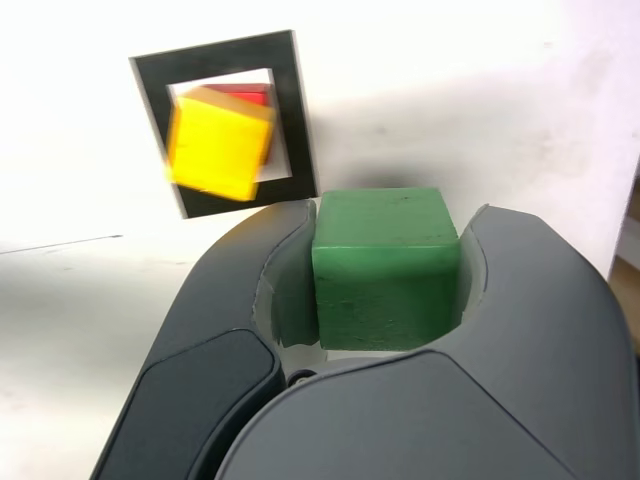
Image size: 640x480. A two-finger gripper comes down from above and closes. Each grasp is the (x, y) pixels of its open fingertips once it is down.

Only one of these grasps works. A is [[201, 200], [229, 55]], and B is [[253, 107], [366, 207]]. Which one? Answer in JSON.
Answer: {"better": "A", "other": "finger_hits_object"}

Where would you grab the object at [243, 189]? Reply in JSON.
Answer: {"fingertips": [[166, 119], [285, 154]]}

